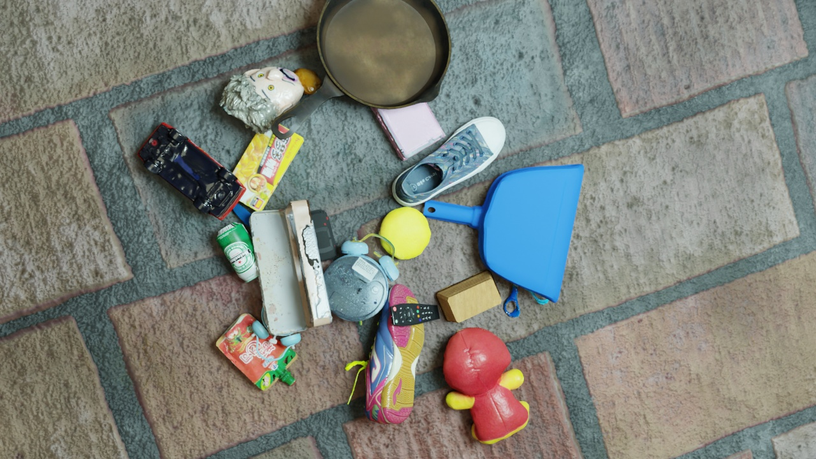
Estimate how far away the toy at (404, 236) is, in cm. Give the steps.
Edges: (404, 206), (404, 260)
Physical size across the view ≈ 9.6 cm
Apparent size = 260 - 206 = 54 px
Focal length ≈ 580 px
Distance = focal length × physical size / apparent size = 580 × 9.6 / 54 = 103.1 cm
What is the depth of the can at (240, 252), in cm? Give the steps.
Edges: (226, 225), (256, 278)
Physical size across the view ≈ 10.5 cm
Apparent size = √((256 - 226)² + (278 - 225)²) = 61 px
Distance = focal length × physical size / apparent size = 580 × 10.5 / 61 = 99.8 cm
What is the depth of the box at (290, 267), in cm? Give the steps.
Edges: (275, 209), (299, 332)
Physical size across the view ≈ 21.1 cm
Apparent size = √((299 - 275)² + (332 - 209)²) = 125 px
Distance = focal length × physical size / apparent size = 580 × 21.1 / 125 = 97.9 cm
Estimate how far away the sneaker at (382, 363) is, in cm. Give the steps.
Edges: (398, 284), (375, 422)
Physical size across the view ≈ 24.7 cm
Apparent size = √((398 - 375)² + (422 - 284)²) = 140 px
Distance = focal length × physical size / apparent size = 580 × 24.7 / 140 = 102.3 cm
